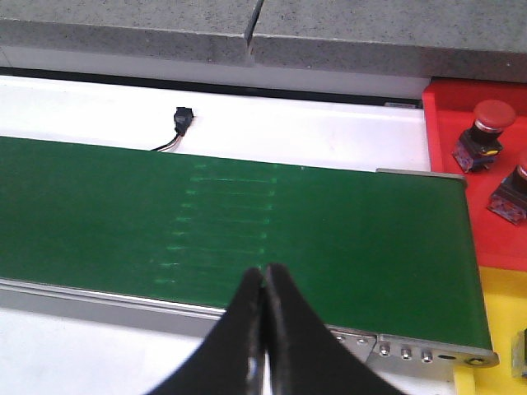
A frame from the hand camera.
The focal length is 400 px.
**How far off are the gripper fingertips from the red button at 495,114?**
0.372 m.

